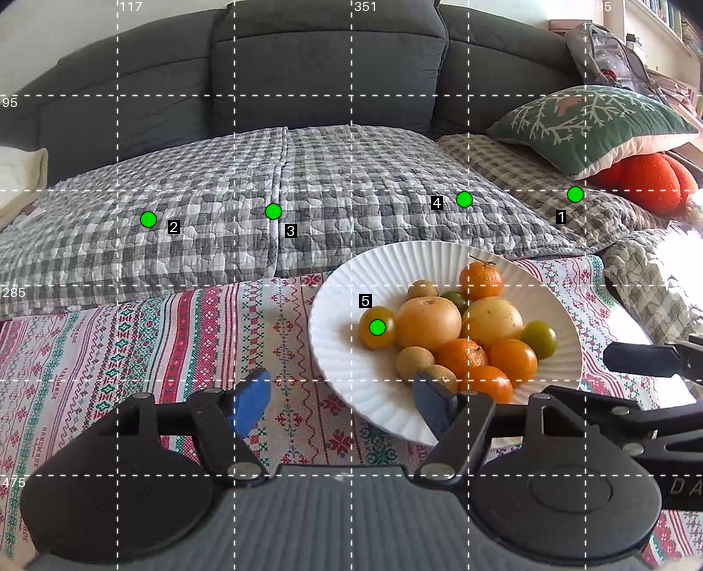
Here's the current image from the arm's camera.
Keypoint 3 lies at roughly 0.332 meters from the camera.
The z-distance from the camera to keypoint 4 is 0.357 meters.
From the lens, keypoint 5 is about 0.228 meters away.
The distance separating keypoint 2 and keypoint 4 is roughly 0.370 meters.
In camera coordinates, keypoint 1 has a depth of 0.384 meters.
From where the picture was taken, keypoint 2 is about 0.322 meters away.
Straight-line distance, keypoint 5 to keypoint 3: 0.181 meters.
